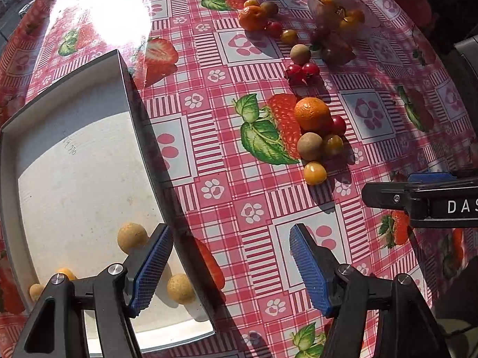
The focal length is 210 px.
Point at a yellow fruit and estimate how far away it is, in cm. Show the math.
Position in the image: (314, 172)
Edge pixels: (315, 161), (315, 185)
Apparent span = 185 - 161 = 24 px
Physical span: about 2.1 cm
Distance = focal length * physical span / apparent span = 210 * 2.1 / 24 = 18.4 cm
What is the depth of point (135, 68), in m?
0.219
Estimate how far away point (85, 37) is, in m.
0.237
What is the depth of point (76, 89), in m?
0.195
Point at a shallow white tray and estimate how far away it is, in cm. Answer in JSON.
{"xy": [73, 177], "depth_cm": 18.0}
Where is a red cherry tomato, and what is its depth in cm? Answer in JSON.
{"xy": [339, 125], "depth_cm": 19.1}
